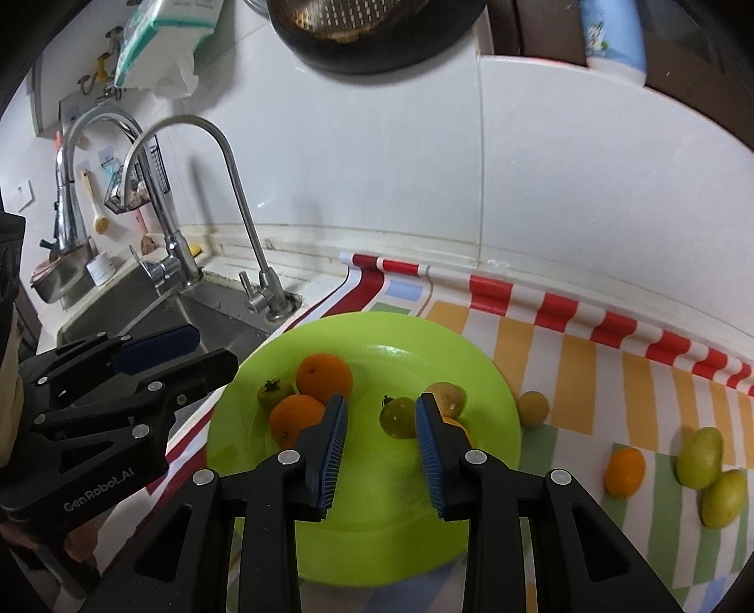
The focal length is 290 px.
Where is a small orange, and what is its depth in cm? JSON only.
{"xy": [323, 375], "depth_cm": 19.6}
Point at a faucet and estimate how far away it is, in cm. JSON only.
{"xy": [271, 296], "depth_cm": 33.1}
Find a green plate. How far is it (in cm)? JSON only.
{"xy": [381, 533], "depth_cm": 13.5}
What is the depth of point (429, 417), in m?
0.100
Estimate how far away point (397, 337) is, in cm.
25.3
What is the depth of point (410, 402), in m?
0.188
